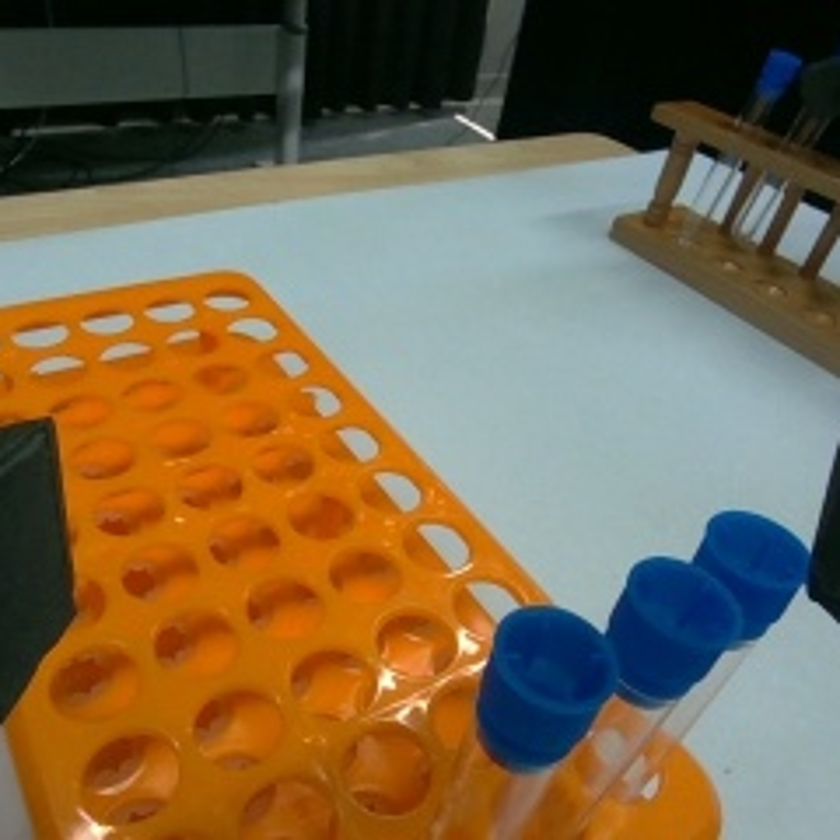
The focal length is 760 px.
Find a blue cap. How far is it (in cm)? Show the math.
Position in the image: (551, 677)
Edges: (492, 753), (581, 619)
Size in the image = sqrt((581 - 492)**2 + (753 - 619)**2) = 161 px
True size ~ 2.1 cm
Distance = focal length * true size / size in the image = 760 * 2.1 / 161 = 9.9 cm
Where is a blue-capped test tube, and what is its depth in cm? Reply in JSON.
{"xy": [782, 61], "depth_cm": 38.5}
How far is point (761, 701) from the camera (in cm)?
23.4
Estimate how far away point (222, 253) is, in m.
0.410
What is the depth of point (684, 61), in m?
1.154
